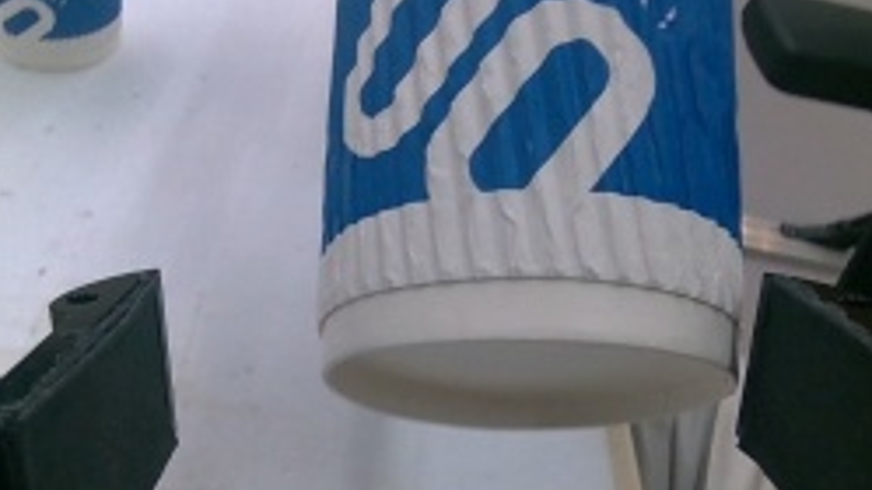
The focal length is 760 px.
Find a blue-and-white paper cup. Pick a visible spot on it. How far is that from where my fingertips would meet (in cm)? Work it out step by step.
Where the fingertips would meet: at (453, 357), depth ≈ 11.4 cm
Blue-and-white paper cup: at (534, 281), depth ≈ 9.0 cm
Forward = object depth - fingertip depth = 9.0 - 11.4 = -2.4 cm
Right of the fingertips ≈ 0.8 cm
Down from the fingertips ≈ -1.0 cm
Distance = √(forward² + right² + down²) = √((-2.4)² + 0.8² + (-1.0)²) = 2.7 cm
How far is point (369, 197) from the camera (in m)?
0.101
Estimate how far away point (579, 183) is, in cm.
9.2
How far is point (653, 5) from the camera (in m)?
0.098
